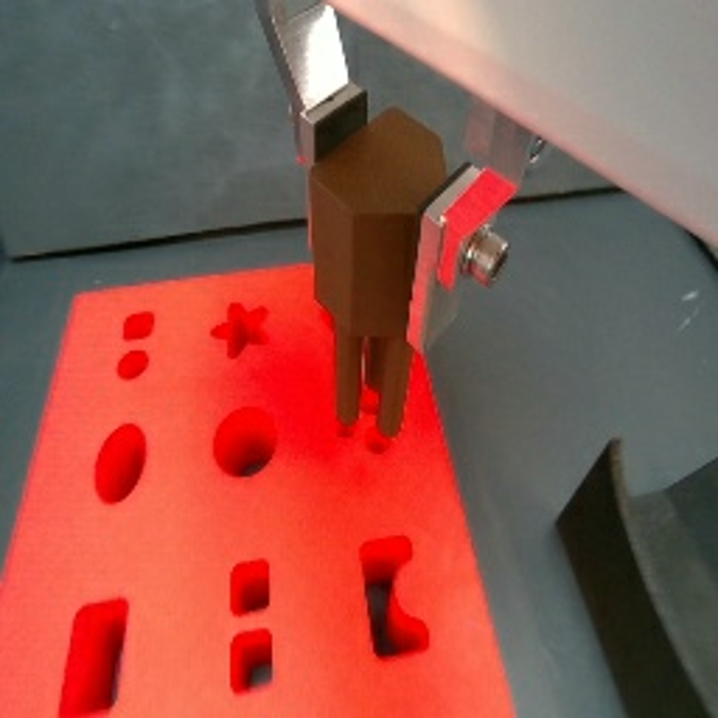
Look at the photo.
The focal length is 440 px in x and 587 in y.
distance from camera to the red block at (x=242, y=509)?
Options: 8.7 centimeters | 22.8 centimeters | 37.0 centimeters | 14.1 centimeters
22.8 centimeters
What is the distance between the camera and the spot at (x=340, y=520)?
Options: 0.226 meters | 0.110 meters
0.226 meters
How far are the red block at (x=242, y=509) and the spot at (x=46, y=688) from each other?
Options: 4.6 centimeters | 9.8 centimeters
9.8 centimeters
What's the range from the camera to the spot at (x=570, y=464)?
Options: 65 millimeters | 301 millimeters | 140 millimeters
301 millimeters
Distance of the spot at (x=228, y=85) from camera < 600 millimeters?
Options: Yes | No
Yes
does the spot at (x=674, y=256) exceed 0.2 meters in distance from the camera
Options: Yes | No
Yes
